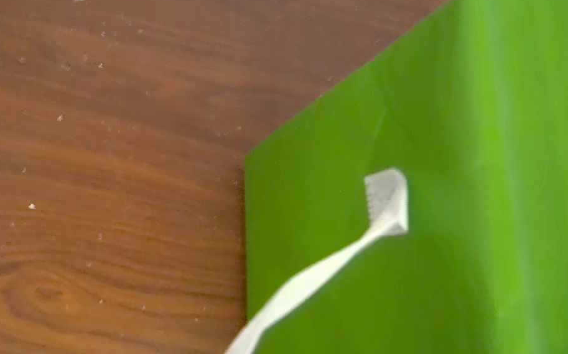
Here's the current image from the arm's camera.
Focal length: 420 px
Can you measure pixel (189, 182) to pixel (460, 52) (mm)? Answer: 249 millimetres.
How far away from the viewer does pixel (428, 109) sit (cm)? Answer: 16.4 centimetres.
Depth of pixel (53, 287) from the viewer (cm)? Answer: 29.4 centimetres.
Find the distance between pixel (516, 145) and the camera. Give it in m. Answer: 0.142 metres.
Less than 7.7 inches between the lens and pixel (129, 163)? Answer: No.
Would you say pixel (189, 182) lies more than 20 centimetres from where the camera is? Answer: Yes.
